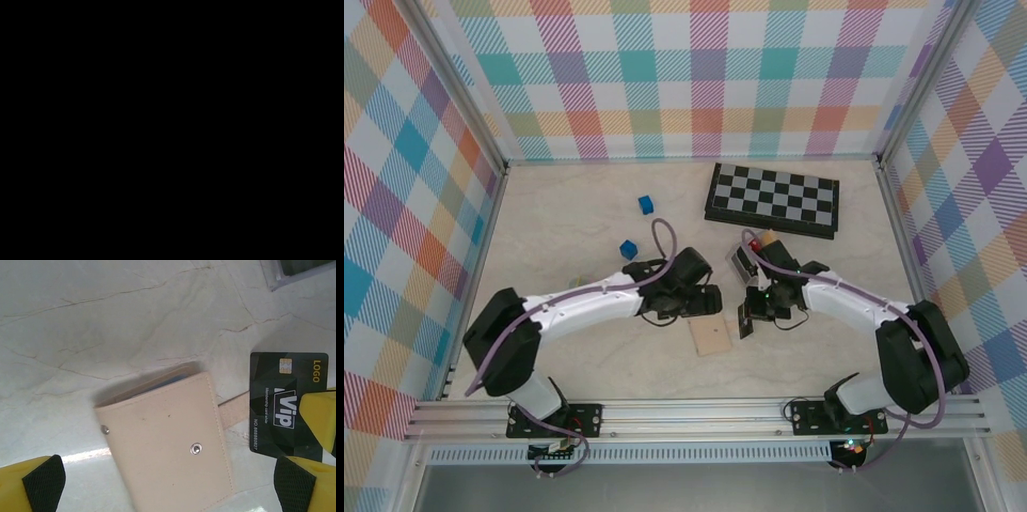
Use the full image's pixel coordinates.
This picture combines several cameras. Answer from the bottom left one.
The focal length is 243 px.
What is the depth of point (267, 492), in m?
0.226
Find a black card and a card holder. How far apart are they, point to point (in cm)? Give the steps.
Black card: pixel (285, 402), depth ≈ 18.0 cm
Card holder: pixel (165, 457), depth ≈ 16.7 cm
Gap in the image plane ≈ 9.6 cm
Depth gap = 18.0 - 16.7 = 1.3 cm
Straight-line distance = sqrt(gap in the image plane^2 + depth gap^2) = sqrt(9.6^2 + 1.3^2) = 9.7 cm
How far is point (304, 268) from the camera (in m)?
0.171
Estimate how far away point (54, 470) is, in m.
0.086
